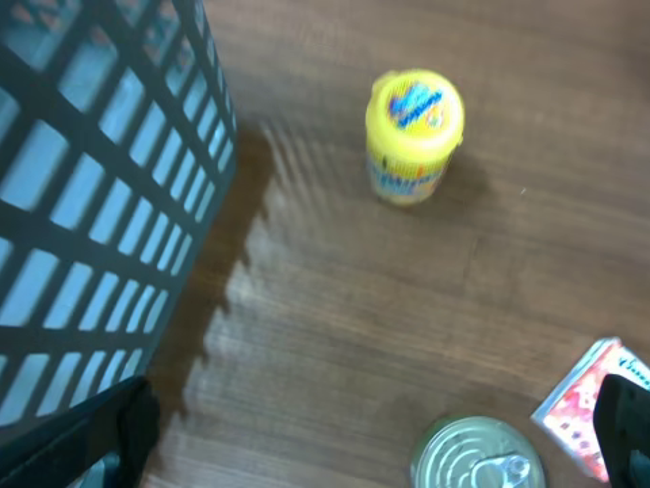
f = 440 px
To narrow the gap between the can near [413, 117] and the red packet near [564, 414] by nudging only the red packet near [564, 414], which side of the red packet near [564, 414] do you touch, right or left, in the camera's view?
Right.
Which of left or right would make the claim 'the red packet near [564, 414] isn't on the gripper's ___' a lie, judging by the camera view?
Right.
